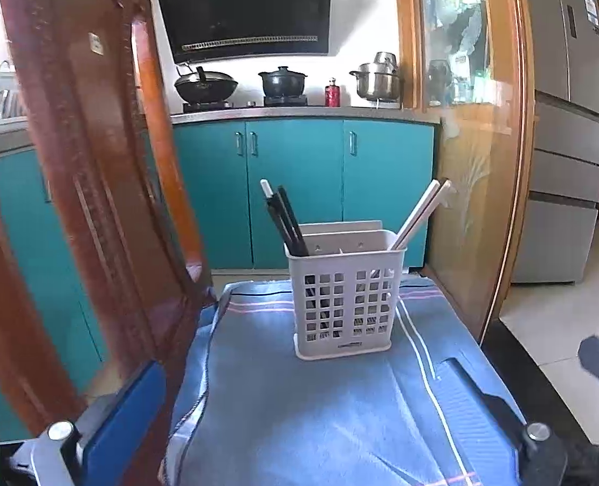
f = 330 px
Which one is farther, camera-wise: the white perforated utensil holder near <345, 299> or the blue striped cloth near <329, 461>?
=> The farther one is the white perforated utensil holder.
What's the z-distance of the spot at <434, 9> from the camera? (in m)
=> That's 1.213 m.
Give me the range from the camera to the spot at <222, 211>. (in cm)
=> I'd estimate 146.5 cm.
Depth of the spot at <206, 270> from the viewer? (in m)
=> 0.505 m from the camera.
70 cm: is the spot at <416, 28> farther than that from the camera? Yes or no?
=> Yes.
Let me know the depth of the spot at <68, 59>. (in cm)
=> The camera is 18.8 cm from the spot at <68, 59>.
